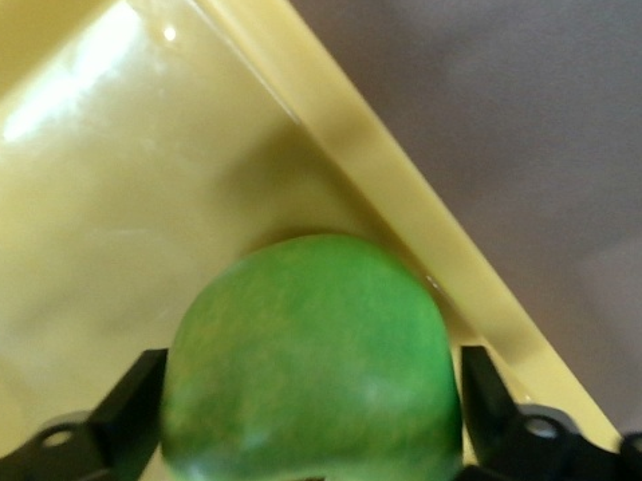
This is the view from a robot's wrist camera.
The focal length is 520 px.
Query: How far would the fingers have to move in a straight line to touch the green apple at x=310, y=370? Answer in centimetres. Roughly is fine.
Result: 6 cm
